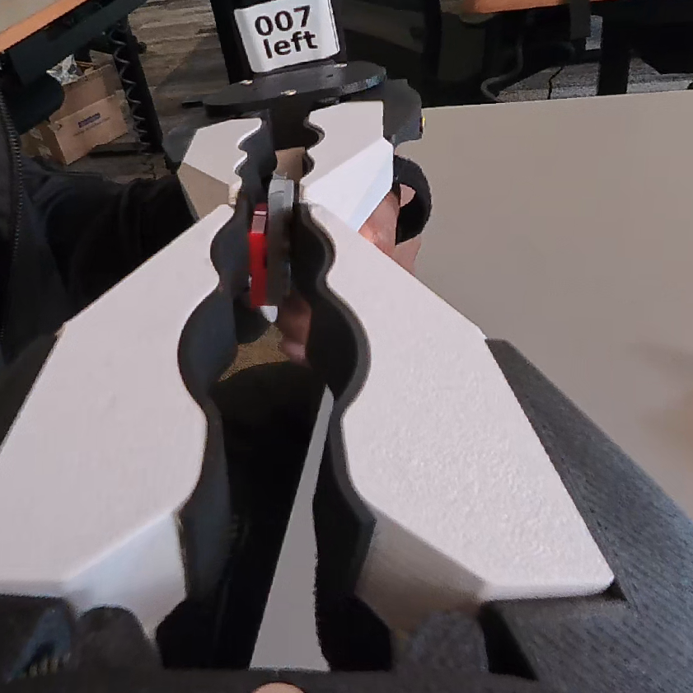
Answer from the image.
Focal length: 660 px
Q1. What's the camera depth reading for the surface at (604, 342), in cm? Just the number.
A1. 34.6

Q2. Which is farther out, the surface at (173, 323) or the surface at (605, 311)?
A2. surface at (605, 311)

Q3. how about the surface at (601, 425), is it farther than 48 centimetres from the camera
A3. Nope.

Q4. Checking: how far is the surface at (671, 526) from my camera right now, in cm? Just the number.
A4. 7.8

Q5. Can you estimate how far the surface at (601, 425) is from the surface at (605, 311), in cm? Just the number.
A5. 7.8

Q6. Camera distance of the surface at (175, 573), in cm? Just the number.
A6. 7.3

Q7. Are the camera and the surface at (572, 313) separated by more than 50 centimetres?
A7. Nope.

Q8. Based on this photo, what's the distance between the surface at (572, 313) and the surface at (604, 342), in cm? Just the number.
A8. 2.5

